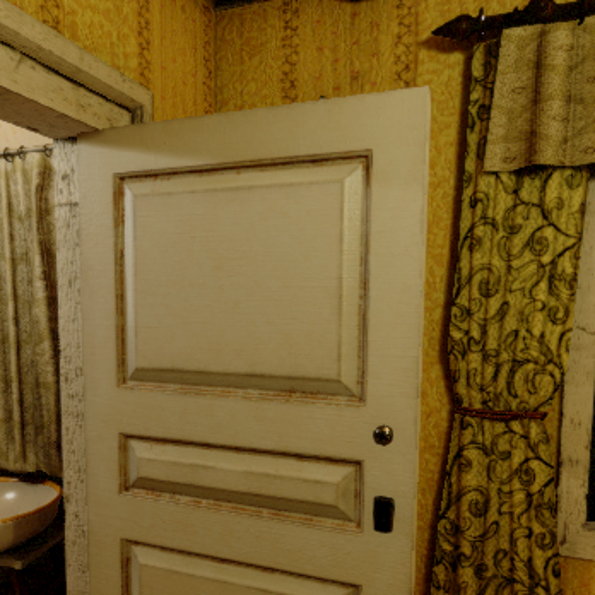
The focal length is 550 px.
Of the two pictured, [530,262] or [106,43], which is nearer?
[106,43]

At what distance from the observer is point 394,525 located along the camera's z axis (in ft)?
4.83

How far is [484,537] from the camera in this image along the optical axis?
2106mm

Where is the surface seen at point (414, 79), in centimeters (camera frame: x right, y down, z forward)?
(46, -86, 234)

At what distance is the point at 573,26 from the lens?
201cm

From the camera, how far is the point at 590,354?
210 centimetres

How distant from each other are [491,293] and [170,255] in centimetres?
120

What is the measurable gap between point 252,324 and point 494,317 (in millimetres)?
1006

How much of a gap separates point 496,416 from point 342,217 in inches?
42.7

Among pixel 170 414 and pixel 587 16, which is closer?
pixel 170 414

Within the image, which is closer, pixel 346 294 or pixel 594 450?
pixel 346 294

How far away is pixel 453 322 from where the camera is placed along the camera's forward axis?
2172mm

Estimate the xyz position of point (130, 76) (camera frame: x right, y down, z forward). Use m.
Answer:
(-0.60, -0.77, 2.01)

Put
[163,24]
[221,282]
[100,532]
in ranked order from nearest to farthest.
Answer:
1. [221,282]
2. [100,532]
3. [163,24]

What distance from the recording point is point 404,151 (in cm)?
149

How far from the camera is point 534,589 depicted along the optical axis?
6.66 feet

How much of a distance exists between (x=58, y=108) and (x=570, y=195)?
172 centimetres

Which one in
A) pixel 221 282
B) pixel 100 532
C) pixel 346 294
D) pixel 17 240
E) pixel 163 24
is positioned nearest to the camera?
pixel 346 294

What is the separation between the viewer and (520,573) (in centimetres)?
204

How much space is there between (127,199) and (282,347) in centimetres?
71

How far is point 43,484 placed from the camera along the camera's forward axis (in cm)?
293

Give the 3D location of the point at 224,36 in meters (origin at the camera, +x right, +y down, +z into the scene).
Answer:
(-0.34, -1.16, 2.61)

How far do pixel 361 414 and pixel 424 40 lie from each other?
5.26ft
